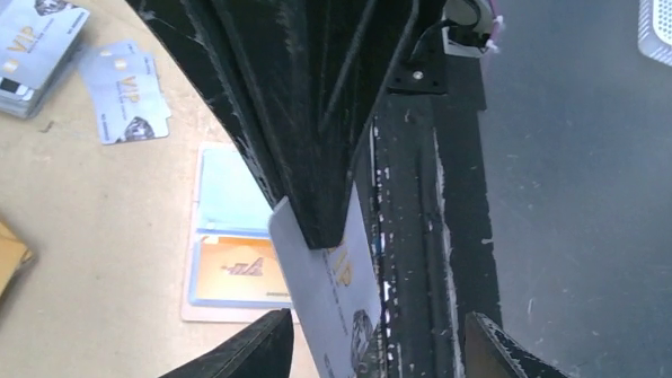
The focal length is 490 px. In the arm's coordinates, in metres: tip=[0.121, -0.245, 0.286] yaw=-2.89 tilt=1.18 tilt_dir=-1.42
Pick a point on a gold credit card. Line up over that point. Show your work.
Gold credit card: pixel (237, 279)
Where the gripper would land: (358, 337)
Gap right in the image ≈ -0.067 m
Gap up in the image ≈ 0.077 m
Image right, in the arm's axes = (cos(yaw), sin(yaw)) = (cos(-2.89), sin(-2.89)) = (-0.969, -0.249)
Image up, in the arm's axes = (-sin(yaw), cos(yaw)) = (0.249, -0.969)
Move = gap right * image right + gap up * image up = -0.067 * (-0.969, -0.249) + 0.077 * (0.249, -0.969) = (0.084, -0.058) m
New position = tip + move = (0.121, -0.245) + (0.084, -0.058) = (0.205, -0.303) m
Distance to move = sqrt(0.084^2 + (-0.058)^2) = 0.102 m
Lined up already (within 0.02 m)? 0.102 >= 0.02, so no
